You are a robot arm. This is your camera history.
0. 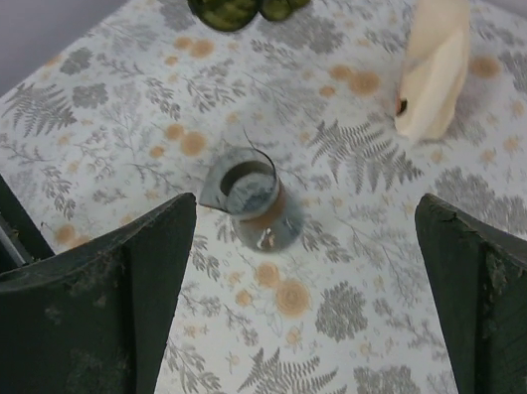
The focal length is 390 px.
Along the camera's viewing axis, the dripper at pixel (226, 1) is 36.1 centimeters out.
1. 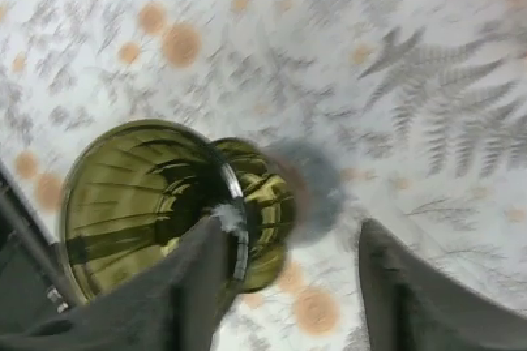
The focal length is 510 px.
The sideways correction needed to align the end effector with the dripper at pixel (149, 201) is 8.0 centimeters left.
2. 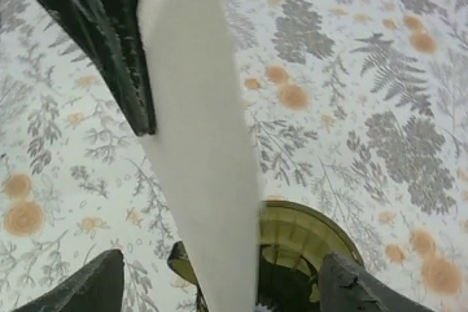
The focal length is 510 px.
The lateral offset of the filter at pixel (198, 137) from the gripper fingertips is 0.7 centimeters left.
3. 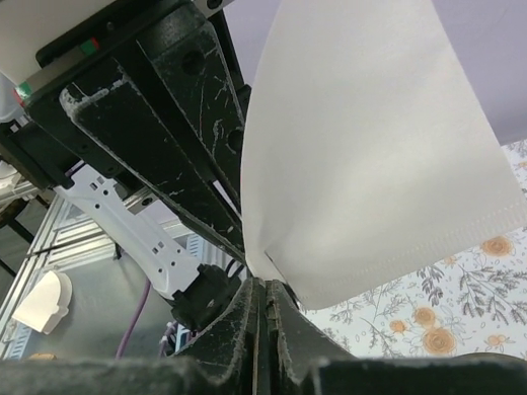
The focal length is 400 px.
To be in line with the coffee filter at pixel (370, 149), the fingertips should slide 4.2 centimeters right.
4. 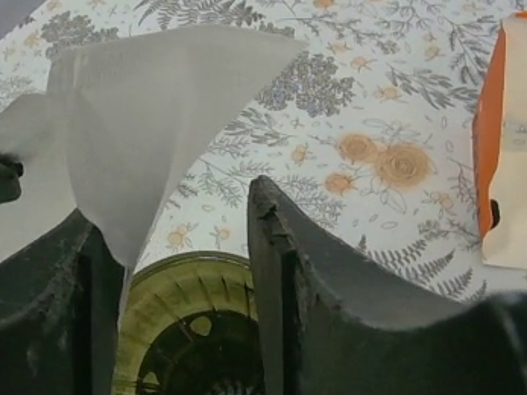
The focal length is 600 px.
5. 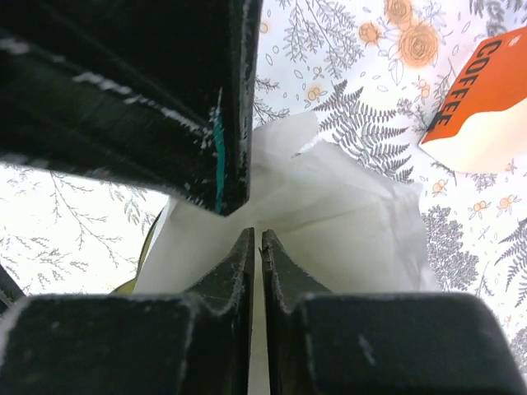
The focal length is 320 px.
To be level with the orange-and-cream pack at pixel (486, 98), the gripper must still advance 16.5 centimeters.
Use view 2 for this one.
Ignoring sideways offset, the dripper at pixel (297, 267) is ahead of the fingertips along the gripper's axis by 11.1 centimeters.
